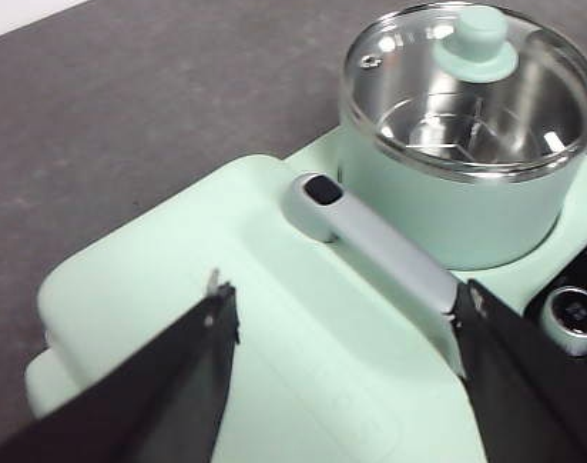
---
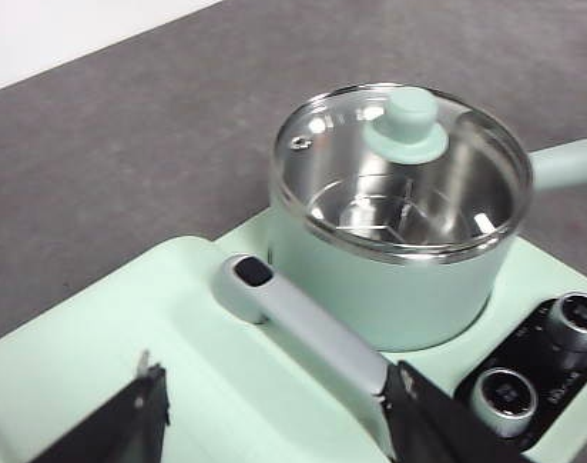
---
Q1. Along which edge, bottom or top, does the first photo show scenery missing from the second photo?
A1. Bottom

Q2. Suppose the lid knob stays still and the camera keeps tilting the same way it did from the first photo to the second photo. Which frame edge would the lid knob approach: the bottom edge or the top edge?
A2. The bottom edge

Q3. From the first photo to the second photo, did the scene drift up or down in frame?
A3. Down

